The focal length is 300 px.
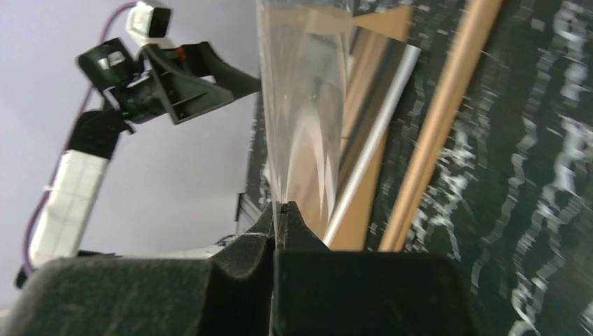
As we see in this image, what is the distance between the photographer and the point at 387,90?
0.436 m

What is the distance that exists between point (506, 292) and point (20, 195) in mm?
899

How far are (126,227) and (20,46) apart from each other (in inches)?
17.59

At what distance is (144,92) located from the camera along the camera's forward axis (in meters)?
0.434

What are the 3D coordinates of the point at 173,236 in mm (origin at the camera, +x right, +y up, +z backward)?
(-351, -184, -855)

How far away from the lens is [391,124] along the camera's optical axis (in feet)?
1.429

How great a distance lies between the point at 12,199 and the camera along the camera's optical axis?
657 millimetres

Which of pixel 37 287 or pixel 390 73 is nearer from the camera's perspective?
pixel 37 287

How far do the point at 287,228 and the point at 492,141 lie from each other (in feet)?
1.006

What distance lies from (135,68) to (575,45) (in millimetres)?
509

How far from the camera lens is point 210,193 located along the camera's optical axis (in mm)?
874

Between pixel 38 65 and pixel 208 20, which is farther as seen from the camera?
pixel 208 20

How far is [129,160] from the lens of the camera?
74.2 cm

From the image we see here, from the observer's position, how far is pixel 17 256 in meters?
0.693

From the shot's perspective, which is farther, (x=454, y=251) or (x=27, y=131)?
(x=27, y=131)

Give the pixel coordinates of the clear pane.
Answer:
(300, 91)

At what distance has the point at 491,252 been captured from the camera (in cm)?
32.0

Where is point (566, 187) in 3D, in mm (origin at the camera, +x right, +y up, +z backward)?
(240, -14, -267)
